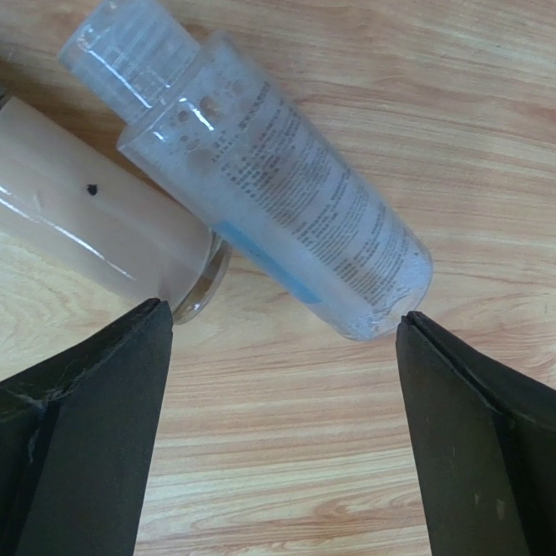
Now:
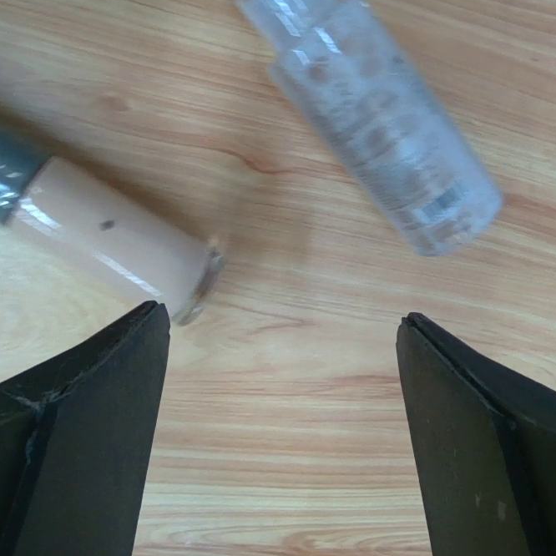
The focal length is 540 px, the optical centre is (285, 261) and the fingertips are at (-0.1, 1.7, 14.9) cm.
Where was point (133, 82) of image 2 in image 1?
out of view
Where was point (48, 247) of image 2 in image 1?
[7, 224]
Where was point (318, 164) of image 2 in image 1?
[342, 90]
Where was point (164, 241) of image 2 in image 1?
[157, 218]
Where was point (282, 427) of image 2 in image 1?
[309, 398]
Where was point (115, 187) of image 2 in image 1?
[92, 145]
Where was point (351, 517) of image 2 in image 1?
[385, 477]
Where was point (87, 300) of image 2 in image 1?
[66, 284]
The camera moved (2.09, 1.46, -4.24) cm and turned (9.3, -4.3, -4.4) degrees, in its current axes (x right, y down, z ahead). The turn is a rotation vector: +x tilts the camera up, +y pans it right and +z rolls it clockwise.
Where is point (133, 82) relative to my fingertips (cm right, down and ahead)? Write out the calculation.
Same point in image 1: out of view, so can't triangulate
Depth by eye: about 19.7 cm
Right of the camera = (x - centre x) * depth / focal length = (133 - 285) * 19.7 / 540 = -5.5 cm
Down from the camera = (y - centre y) * depth / focal length = (82 - 261) * 19.7 / 540 = -6.5 cm
Offset = (right, down, depth) - fingertips = (-5.5, -6.5, 19.7) - (-0.1, 1.7, 14.9) = (-5.4, -8.2, 4.8) cm
Between the fingers? no
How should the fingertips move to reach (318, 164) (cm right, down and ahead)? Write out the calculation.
Same point in image 1: (342, 90)
Lens distortion: small
With the camera's turn undone = (342, 90) rotated by (-9.3, 4.3, 4.4) degrees = (390, 187)
Shift in x = 390 - 318 = 72 px
Pixels from centre = 390 - 285 = 105 px
Depth = (focal length * move right - pixels from centre * move ahead) / shift = (540 * 2.09 - 105 * (-4.24)) / 72 = (1128.6 - (-445.2)) / 72 = 1573.8 / 72 = 21.9 cm
Right of the camera = (x - centre x) * depth / focal length = (318 - 285) * 21.9 / 540 = 1.3 cm
Down from the camera = (y - centre y) * depth / focal length = (164 - 261) * 21.9 / 540 = -3.9 cm
Offset = (right, down, depth) - fingertips = (1.3, -3.9, 21.9) - (-0.1, 1.7, 14.9) = (1.4, -5.6, 7.0) cm
Between the fingers? no
